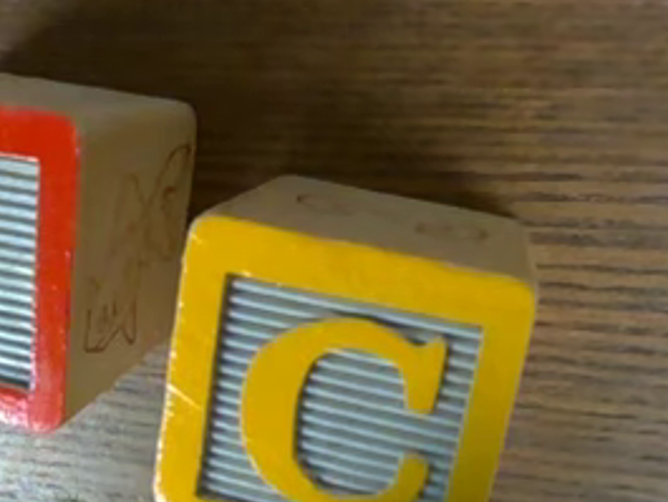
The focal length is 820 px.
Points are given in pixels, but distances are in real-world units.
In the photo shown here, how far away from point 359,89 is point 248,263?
0.108 feet

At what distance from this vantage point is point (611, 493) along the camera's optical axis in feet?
0.323

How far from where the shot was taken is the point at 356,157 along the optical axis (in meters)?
0.096

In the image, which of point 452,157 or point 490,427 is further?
point 452,157

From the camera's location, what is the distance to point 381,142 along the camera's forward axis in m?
0.095

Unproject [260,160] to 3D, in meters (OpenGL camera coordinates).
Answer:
(-0.009, 0.011, -0.098)

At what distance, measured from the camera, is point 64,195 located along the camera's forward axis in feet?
0.233

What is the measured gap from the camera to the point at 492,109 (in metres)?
0.092

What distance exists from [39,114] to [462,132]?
1.81 inches

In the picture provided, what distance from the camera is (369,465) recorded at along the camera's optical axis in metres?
0.072

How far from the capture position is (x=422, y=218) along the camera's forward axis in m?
0.084

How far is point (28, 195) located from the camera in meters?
0.072

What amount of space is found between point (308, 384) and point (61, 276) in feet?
0.079

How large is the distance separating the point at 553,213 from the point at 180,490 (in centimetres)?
5.0

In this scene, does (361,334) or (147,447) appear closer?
(361,334)

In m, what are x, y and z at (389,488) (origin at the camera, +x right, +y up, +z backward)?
(0.005, -0.021, -0.072)

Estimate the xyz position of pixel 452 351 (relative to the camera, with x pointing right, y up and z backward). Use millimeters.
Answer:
(10, -9, -69)

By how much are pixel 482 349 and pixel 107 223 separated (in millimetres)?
37

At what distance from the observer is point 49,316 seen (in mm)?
74

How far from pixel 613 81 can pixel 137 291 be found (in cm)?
5.6
